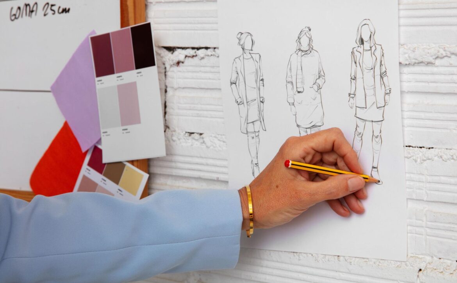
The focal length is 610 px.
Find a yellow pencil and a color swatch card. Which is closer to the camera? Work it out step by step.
Yellow pencil: at (324, 170), depth ≈ 78.2 cm
Color swatch card: at (129, 94), depth ≈ 93.5 cm
Comparison: 78.2 < 93.5
Closer to the camera: yellow pencil
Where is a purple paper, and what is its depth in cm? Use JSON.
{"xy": [79, 95], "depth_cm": 98.3}
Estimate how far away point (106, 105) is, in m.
0.952
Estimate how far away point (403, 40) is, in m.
0.783
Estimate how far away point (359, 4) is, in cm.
79.0
